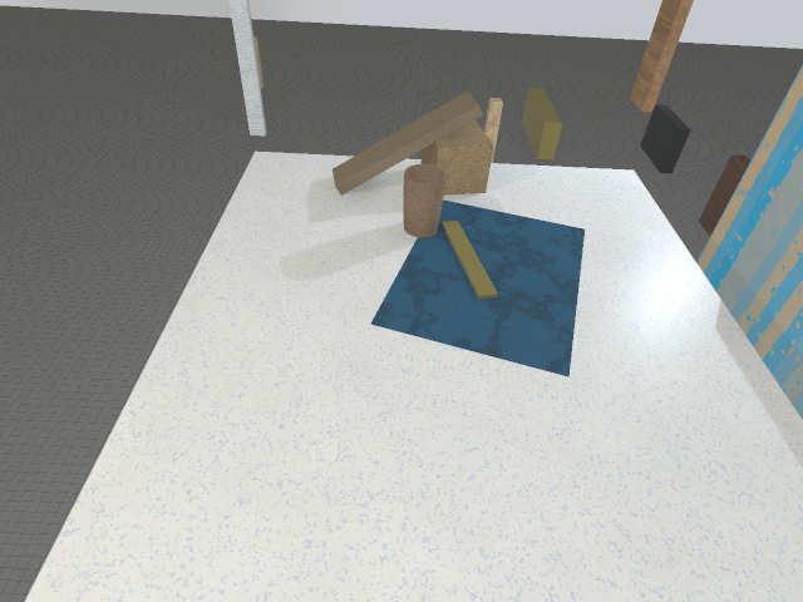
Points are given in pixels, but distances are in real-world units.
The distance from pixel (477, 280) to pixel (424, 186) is 14cm.
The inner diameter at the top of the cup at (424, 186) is 5cm.
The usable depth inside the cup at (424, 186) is 8cm.
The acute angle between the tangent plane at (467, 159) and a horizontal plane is 90 degrees.
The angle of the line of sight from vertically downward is 48 degrees.
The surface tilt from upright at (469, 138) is 90 degrees.
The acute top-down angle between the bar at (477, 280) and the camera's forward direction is 15 degrees.
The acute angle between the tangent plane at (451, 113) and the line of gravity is 61 degrees.
